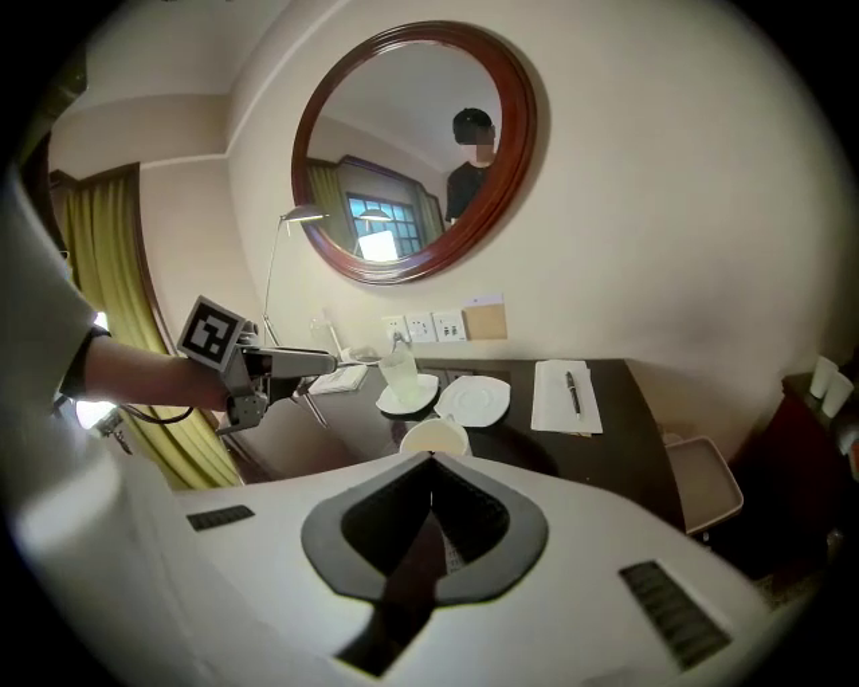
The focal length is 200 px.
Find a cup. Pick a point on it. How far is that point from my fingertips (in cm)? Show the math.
Where the fingertips would meet: pixel (419, 442), depth: about 10.7 cm
Cup: pixel (431, 436), depth: about 25.1 cm
Forward = object depth - fingertip depth = 25.1 - 10.7 = 14.4 cm
Right of the fingertips: about 0.6 cm
Down from the fingertips: about 6.4 cm
Distance = sqrt(forward^2 + right^2 + down^2) = sqrt(14.4^2 + 0.6^2 + 6.4^2) = 15.8 cm
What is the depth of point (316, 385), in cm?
60.1
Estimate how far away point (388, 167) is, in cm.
40.8
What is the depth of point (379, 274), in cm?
55.6
